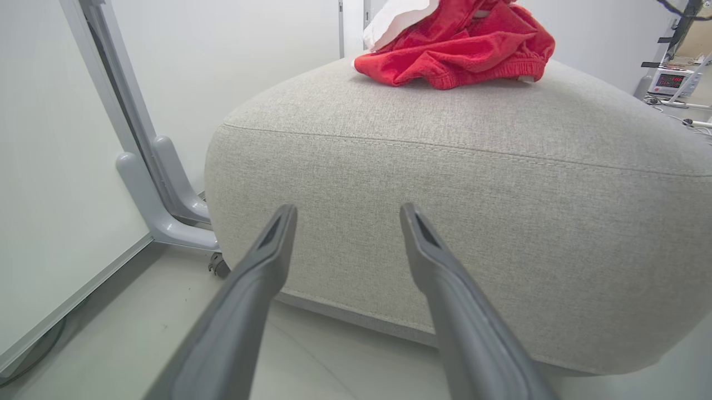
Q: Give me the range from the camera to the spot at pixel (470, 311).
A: 61 mm.
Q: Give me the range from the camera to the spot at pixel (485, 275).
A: 248 mm.
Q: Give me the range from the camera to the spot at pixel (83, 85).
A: 385 mm.
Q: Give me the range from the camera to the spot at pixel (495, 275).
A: 244 mm.
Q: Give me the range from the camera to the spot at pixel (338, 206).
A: 265 mm.
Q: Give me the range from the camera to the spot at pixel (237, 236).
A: 337 mm.
